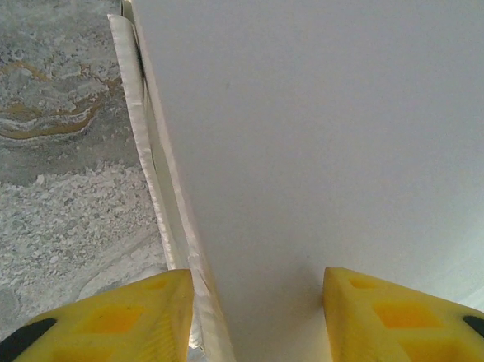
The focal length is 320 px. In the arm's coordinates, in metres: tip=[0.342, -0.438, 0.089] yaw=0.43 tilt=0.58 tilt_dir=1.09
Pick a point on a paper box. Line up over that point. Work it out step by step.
Paper box: pixel (331, 132)
Going straight down, the gripper lands at: (256, 286)
Gap right in the picture ≈ 0.033 m
Gap up in the picture ≈ 0.044 m
Picture right, in the arm's axes = (cos(yaw), sin(yaw)) = (cos(0.43), sin(0.43)) = (0.909, 0.417)
Picture up, in the arm's axes = (-sin(yaw), cos(yaw)) = (-0.417, 0.909)
Move = gap right * picture right + gap up * picture up = 0.033 * (0.909, 0.417) + 0.044 * (-0.417, 0.909) = (0.012, 0.054) m
Target = tip + move = (0.342, -0.438) + (0.012, 0.054) = (0.354, -0.384) m
Distance to move = sqrt(0.012^2 + 0.054^2) = 0.055 m
Already lined up (within 0.02 m)? 0.055 >= 0.02, so no
